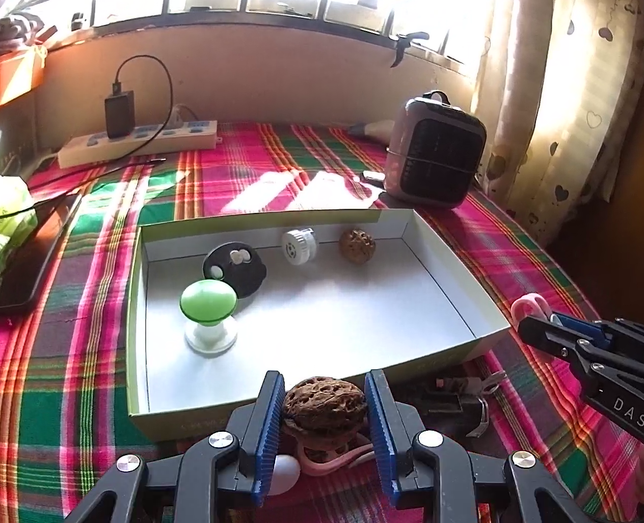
Q1. Is the camera closer to point (x=396, y=464) than to point (x=256, y=360)?
[A] No [B] Yes
A1. B

Q2. Estimate the distance that separates point (x=317, y=497) and point (x=221, y=407).
[A] 10.3 cm [B] 6.8 cm
A2. B

Q3. What's the depth of point (x=515, y=285) in this frame?
[A] 62.6 cm [B] 30.1 cm [C] 130.2 cm [D] 270.6 cm
A3. B

Q4. Find which of point (x=221, y=407) and point (x=232, y=111) lies farther from the camera.
[A] point (x=232, y=111) [B] point (x=221, y=407)
A4. A

Q5. How far is point (x=396, y=464) located from point (x=515, y=285)?
[A] 19.2 cm [B] 30.8 cm [C] 49.5 cm [D] 12.0 cm
A5. B

Q6. What's the depth to point (x=317, y=497)?
[A] 12.4 cm [B] 23.1 cm
A6. A

Q7. quick q: point (x=148, y=408) under 21 cm from the cam?
[A] Yes [B] No
A7. A

